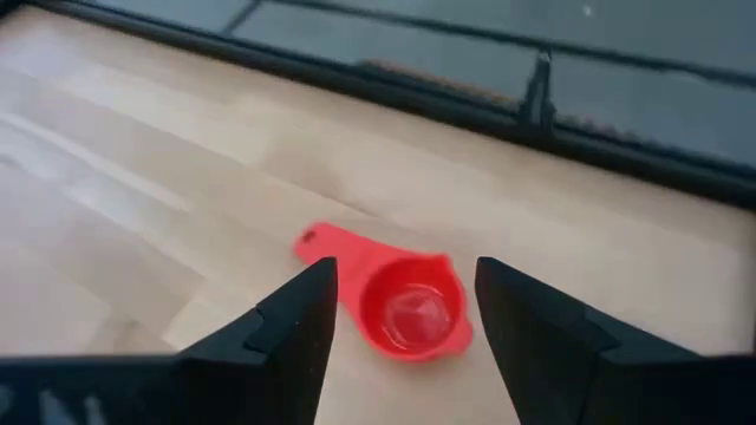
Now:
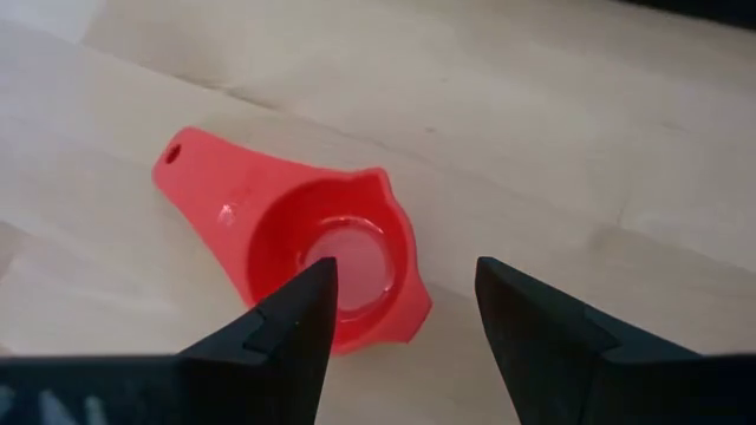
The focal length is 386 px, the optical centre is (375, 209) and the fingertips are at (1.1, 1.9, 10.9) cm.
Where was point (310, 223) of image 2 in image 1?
[398, 288]
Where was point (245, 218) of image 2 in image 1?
[357, 281]
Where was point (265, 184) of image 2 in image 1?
[370, 259]
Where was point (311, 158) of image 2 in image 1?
[401, 244]
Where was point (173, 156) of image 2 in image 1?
[308, 238]
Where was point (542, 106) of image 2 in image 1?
[556, 227]
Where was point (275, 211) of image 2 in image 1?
[377, 278]
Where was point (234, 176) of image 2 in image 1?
[350, 252]
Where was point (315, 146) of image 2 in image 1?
[404, 239]
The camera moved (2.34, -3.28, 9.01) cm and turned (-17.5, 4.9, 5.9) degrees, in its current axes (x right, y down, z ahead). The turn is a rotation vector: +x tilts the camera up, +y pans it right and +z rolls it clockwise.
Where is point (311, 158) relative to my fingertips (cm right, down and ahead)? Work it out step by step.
Match in image 1: (401, 244)
Lens distortion: small
With the camera's turn undone = (401, 244) rotated by (17.5, -4.9, -5.9) degrees = (365, 124)
Parallax in x = 365 - 311 = 54 px
Pixels from centre = 365 - 375 = -10 px
Depth = (focal length * move right - pixels from centre * move ahead) / parallax = (386 * 2.34 - (-10) * 9.01) / 54 = (903.24 - (-90.1)) / 54 = 993.34 / 54 = 18.4 cm
Right of the camera = (x - centre x) * depth / focal length = (311 - 375) * 18.4 / 386 = -3.1 cm
Down from the camera = (y - centre y) * depth / focal length = (158 - 209) * 18.4 / 386 = -2.4 cm
From the fingertips = (right, down, depth) - fingertips = (-3.1, -2.4, 18.4) - (1.1, 1.9, 10.9) = (-4.2, -4.3, 7.5) cm
Would closing now pinch that exact spot? no
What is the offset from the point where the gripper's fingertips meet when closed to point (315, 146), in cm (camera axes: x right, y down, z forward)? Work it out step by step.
Match in image 1: (404, 239)
Lens distortion: small
With the camera's turn undone = (404, 239) rotated by (17.5, -4.9, -5.9) degrees = (368, 118)
Parallax in x = 368 - 315 = 53 px
Pixels from centre = 368 - 375 = -7 px
Depth = (focal length * move right - pixels from centre * move ahead) / parallax = (386 * 2.34 - (-7) * 9.01) / 53 = (903.24 - (-63.07)) / 53 = 966.31 / 53 = 18.2 cm
Right of the camera = (x - centre x) * depth / focal length = (315 - 375) * 18.2 / 386 = -2.8 cm
Down from the camera = (y - centre y) * depth / focal length = (146 - 209) * 18.2 / 386 = -3.0 cm
From the fingertips = (right, down, depth) - fingertips = (-2.8, -3.0, 18.2) - (1.1, 1.9, 10.9) = (-3.9, -4.9, 7.3) cm
Would closing now pinch that exact spot? no
